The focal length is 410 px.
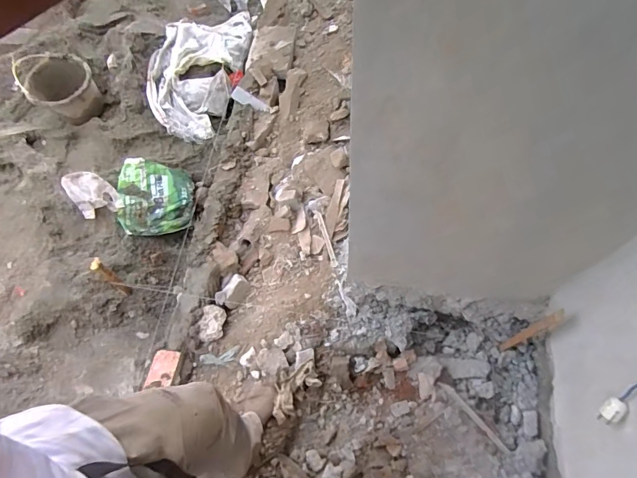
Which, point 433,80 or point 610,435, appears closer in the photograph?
point 433,80

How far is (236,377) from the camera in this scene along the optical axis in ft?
4.278

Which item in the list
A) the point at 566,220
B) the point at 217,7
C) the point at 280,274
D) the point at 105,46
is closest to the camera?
the point at 566,220

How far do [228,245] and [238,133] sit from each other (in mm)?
507

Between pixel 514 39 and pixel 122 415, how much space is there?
709 mm

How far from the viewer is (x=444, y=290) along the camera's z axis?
1.227m

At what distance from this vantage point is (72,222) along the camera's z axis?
1.623 metres

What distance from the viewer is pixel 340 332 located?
1329 millimetres

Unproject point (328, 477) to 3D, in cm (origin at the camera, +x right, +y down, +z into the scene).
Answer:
(2.6, 65.2, 112.0)

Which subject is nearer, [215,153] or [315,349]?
[315,349]

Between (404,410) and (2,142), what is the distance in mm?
1905

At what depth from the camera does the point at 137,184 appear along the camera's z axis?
1.666 meters

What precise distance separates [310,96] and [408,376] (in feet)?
4.021

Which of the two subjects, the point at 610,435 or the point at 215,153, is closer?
the point at 610,435

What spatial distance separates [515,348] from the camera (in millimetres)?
1275

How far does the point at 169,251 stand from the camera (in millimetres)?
1649

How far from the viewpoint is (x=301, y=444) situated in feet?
3.957

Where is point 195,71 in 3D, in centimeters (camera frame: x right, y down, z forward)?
(-56.5, -77.3, 188.8)

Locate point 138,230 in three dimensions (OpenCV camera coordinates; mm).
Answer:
(-709, -32, 1617)

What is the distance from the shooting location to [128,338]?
1467 mm

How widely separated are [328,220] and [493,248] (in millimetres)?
634

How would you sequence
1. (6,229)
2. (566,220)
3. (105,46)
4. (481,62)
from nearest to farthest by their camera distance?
(481,62)
(566,220)
(6,229)
(105,46)

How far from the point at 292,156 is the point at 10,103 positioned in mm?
1310
